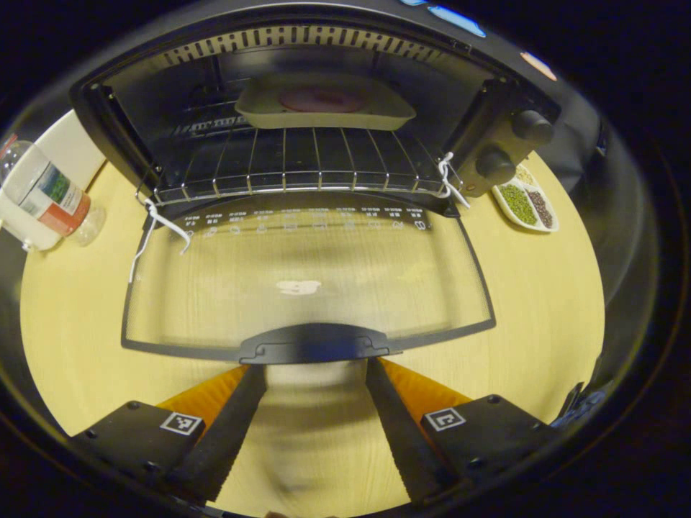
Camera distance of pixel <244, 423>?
approx. 0.079 m
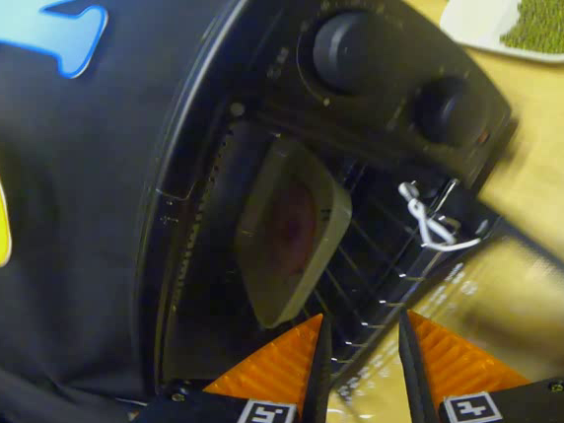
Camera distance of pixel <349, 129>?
approx. 0.127 m
